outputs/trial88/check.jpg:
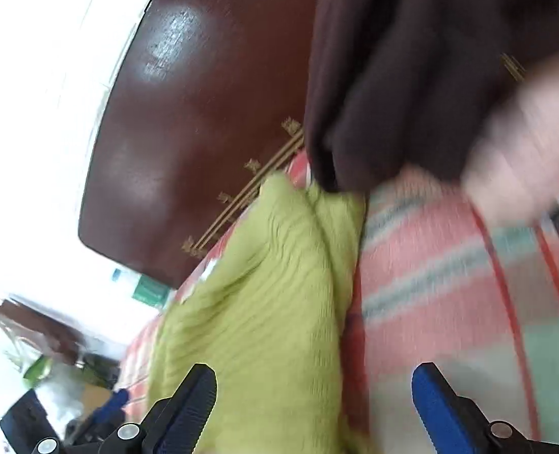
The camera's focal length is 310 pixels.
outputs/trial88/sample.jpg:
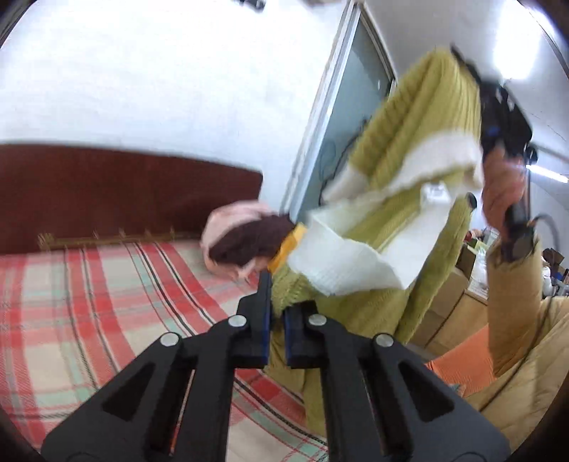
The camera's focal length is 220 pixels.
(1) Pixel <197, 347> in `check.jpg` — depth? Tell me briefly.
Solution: Close to 28.9 cm.
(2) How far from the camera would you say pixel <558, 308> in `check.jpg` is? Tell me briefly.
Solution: Around 7.2 cm.
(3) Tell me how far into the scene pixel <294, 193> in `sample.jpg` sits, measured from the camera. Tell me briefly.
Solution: Roughly 110.1 cm from the viewpoint.
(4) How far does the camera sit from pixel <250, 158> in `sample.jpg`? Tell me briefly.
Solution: About 80.1 cm.
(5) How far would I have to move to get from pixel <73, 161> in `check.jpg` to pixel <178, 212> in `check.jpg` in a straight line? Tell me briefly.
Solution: Around 21.9 cm, point to point.
